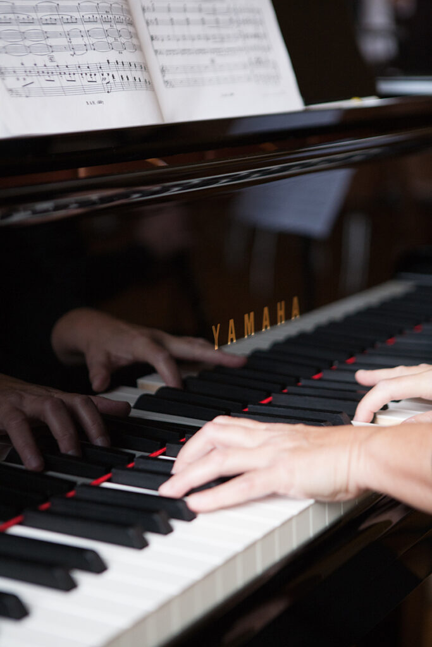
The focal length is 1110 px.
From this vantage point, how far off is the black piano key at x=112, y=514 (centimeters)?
73.8
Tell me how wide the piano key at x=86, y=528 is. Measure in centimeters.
1.1
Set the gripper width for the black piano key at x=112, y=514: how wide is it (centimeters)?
1.1
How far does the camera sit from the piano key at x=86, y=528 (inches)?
28.4
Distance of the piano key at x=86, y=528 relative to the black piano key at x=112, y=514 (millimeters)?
23
